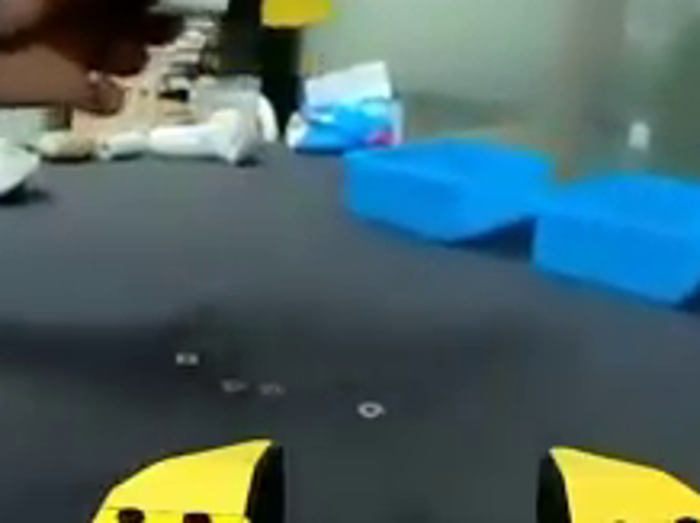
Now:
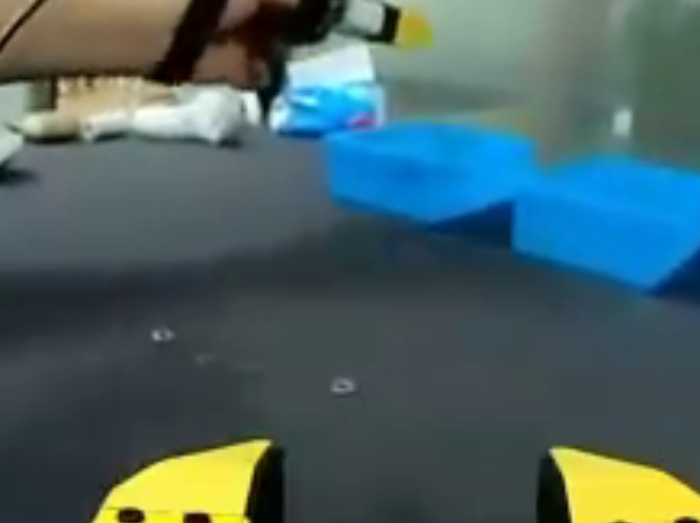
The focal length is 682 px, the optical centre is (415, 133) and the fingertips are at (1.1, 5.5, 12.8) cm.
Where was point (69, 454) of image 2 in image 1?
[84, 470]
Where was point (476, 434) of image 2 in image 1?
[489, 447]
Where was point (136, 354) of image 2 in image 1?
[155, 373]
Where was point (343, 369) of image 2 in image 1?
[367, 391]
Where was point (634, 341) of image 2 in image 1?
[657, 357]
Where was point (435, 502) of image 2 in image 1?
[443, 511]
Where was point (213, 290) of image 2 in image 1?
[232, 309]
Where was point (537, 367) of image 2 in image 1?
[560, 385]
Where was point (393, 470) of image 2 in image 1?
[405, 481]
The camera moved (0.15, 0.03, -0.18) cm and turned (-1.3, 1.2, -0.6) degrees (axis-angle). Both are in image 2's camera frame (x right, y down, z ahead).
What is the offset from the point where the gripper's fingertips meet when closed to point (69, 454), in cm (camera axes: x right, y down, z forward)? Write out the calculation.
Match in image 1: (84, 470)
Lens distortion: too large to triangulate
Depth: about 19.2 cm
Right of the camera: about -11.8 cm
Down from the camera: about 11.0 cm
Offset = (right, down, depth) - fingertips = (-11.8, 11.0, 19.2) - (1.1, 5.5, 12.8) = (-12.9, 5.5, 6.4) cm
Between the fingers? no
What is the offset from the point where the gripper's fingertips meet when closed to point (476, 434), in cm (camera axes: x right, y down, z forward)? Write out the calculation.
Match in image 1: (489, 447)
Lens distortion: too large to triangulate
Depth: about 23.9 cm
Right of the camera: about 2.3 cm
Down from the camera: about 11.4 cm
Offset = (right, down, depth) - fingertips = (2.3, 11.4, 23.9) - (1.1, 5.5, 12.8) = (1.2, 5.9, 11.1) cm
Between the fingers? no
